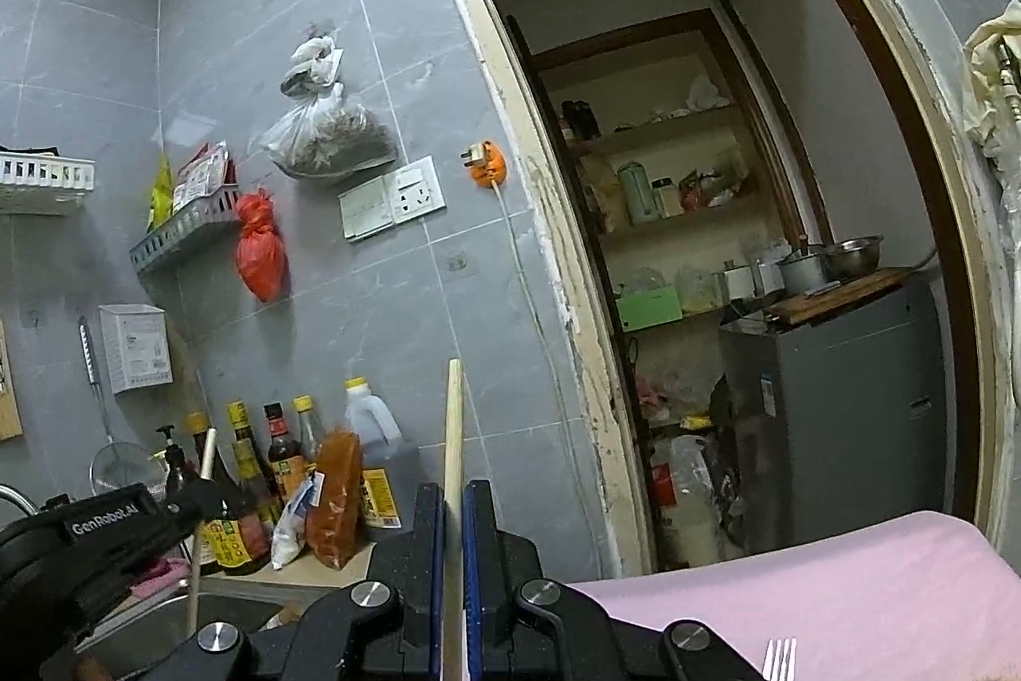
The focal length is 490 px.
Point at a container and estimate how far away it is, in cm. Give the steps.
Position in the image: (389, 459)
Edge pixels: (362, 459), (417, 449)
Span in pixels = √((417 - 362)² + (459 - 449)²) = 56 px
Real span ≈ 8.2 cm
Distance = focal length × real span / span in pixels = 490 × 8.2 / 56 = 71.7 cm
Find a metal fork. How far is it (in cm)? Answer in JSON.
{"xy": [779, 663], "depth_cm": 23.5}
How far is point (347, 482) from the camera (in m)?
0.679
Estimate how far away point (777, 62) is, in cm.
112.5
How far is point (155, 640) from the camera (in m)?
0.581
